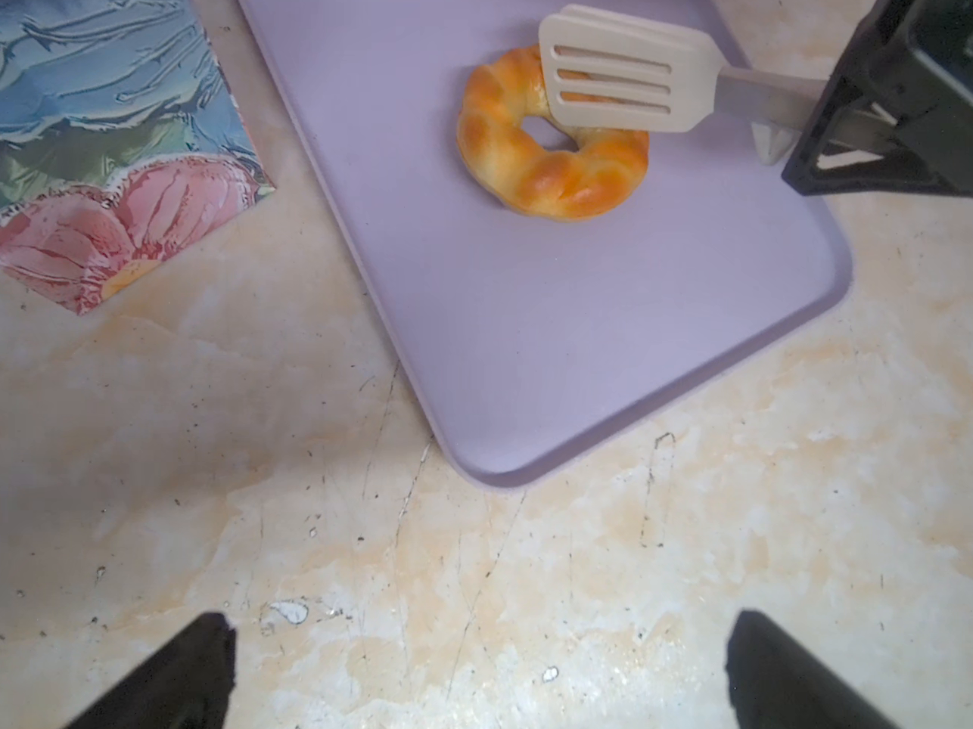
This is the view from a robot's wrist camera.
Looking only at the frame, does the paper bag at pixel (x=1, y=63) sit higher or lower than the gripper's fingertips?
The paper bag at pixel (x=1, y=63) is higher in the frame.

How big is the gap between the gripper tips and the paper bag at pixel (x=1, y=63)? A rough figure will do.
It's 8 inches.

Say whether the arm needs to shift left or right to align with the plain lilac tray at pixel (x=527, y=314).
I'd say right.

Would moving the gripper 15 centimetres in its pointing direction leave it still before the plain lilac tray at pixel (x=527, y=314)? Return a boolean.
true

